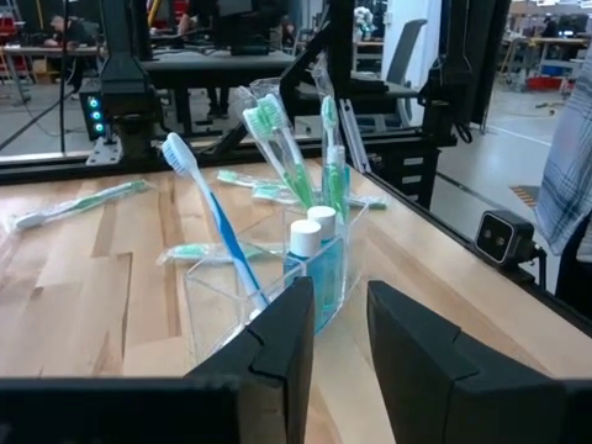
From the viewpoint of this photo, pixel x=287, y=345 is 6.9 centimeters away.
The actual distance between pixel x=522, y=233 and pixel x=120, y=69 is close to 58.7 centimeters.
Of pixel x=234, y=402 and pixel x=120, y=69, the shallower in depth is pixel x=234, y=402.
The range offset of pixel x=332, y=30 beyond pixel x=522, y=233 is 30.8 centimeters.
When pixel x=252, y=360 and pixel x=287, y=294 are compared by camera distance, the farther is pixel x=287, y=294.
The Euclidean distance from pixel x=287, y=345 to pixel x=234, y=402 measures 3.4 centimeters.
